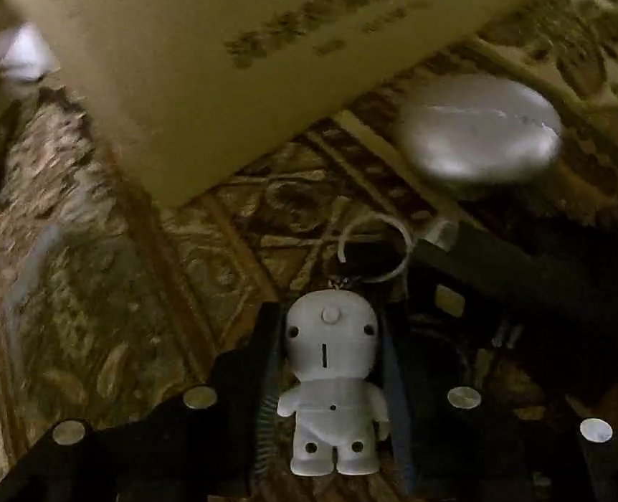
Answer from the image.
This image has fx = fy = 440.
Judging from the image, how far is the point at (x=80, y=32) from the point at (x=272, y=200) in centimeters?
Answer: 9.5 cm
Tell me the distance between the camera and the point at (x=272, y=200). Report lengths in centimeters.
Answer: 17.1 cm
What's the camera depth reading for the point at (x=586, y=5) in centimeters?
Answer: 18.7 cm
